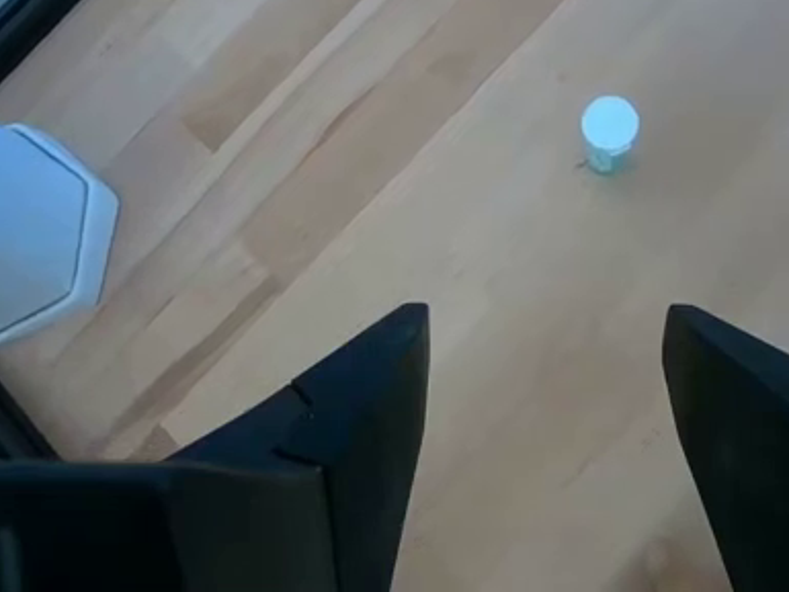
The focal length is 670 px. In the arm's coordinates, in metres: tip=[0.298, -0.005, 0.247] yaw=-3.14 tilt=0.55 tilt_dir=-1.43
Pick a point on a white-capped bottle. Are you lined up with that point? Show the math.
White-capped bottle: pixel (609, 132)
Where the gripper would land: (545, 358)
Gap right in the image ≈ 0.032 m
Gap up in the image ≈ 0.105 m
Image right, in the arm's axes = (cos(yaw), sin(yaw)) = (cos(-3.14), sin(-3.14)) = (-1.000, -0.002)
Image up, in the arm's axes = (-sin(yaw), cos(yaw)) = (0.002, -1.000)
Move = gap right · image right + gap up · image up = 0.032 · (-1.000, -0.002) + 0.105 · (0.002, -1.000) = (-0.032, -0.105) m
New position = tip + move = (0.298, -0.005) + (-0.032, -0.105) = (0.266, -0.110) m
Length of the move = √((-0.032)² + (-0.105)²) = 0.110 m
Lined up (within 0.02 m)? 0.110 ≥ 0.02, so no
